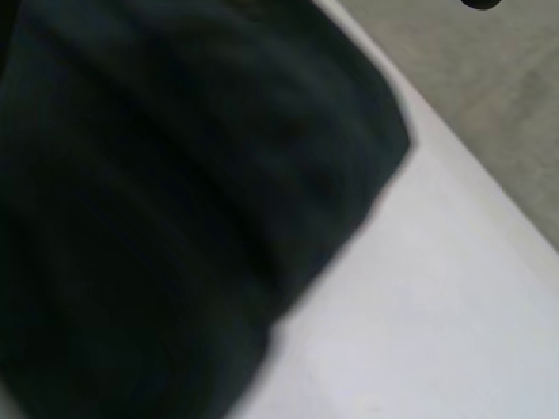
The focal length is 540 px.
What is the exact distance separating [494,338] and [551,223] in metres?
0.364

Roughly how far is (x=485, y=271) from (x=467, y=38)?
15.67 inches

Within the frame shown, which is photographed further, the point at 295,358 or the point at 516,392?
the point at 516,392

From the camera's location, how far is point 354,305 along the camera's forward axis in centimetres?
27.9

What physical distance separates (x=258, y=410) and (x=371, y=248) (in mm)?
157

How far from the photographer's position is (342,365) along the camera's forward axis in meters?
0.243

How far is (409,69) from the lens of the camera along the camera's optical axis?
76.1 cm

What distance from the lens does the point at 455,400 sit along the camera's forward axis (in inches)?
11.27

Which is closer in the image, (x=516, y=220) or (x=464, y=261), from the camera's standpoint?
(x=464, y=261)

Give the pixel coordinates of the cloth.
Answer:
(175, 216)

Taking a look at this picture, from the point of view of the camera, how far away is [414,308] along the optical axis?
0.320 m

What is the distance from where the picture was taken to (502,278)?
1.509 feet

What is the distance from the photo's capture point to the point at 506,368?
35.0 centimetres

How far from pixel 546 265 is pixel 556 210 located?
4.35 inches

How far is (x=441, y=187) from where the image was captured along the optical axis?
51.4cm

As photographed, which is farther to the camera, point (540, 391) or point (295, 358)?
point (540, 391)

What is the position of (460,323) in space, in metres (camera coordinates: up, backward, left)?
(-0.070, -0.347, -0.112)

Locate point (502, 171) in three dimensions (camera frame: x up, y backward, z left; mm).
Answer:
(49, -701, -283)
